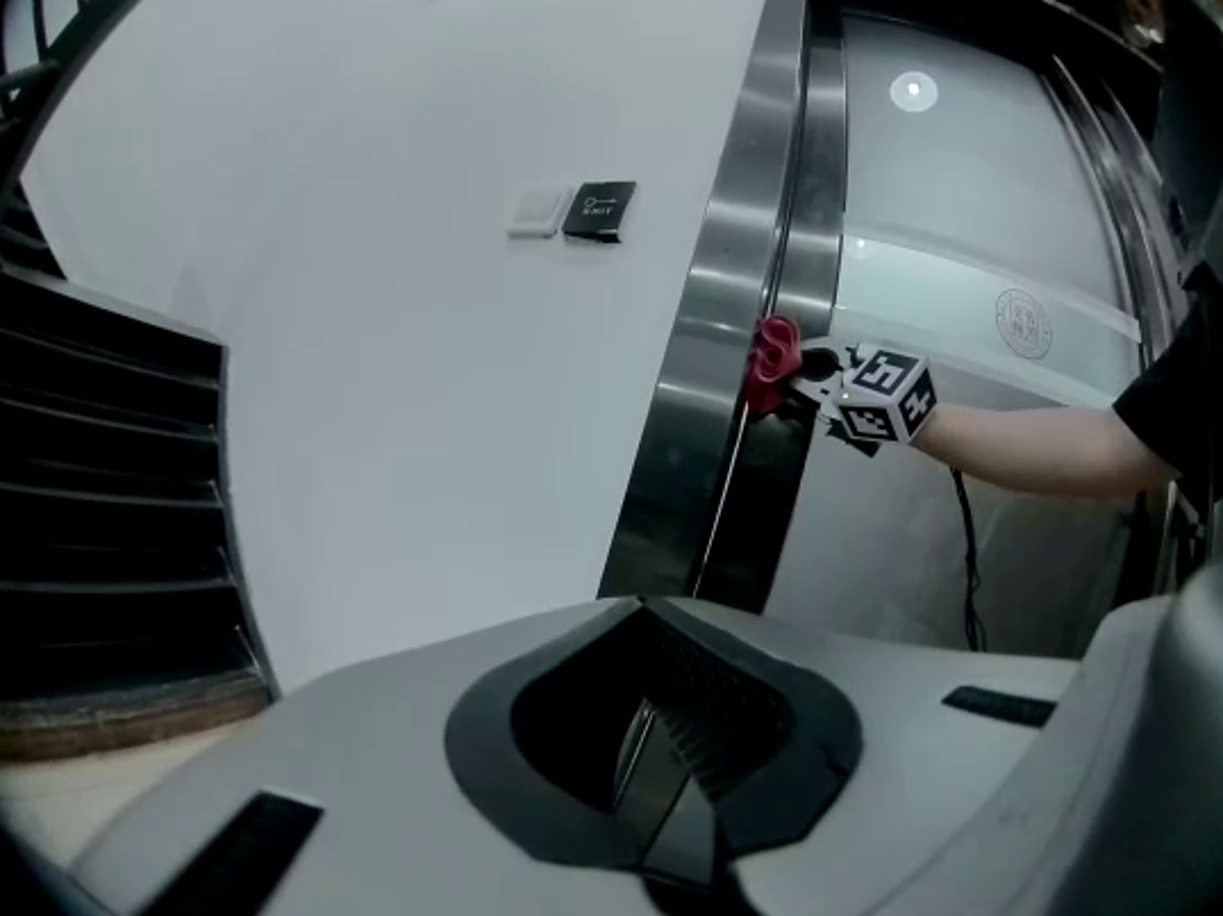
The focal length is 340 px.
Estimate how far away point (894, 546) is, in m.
0.406
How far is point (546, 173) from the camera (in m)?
0.458
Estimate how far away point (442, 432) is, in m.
0.415
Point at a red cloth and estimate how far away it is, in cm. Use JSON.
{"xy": [774, 367], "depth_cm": 38.6}
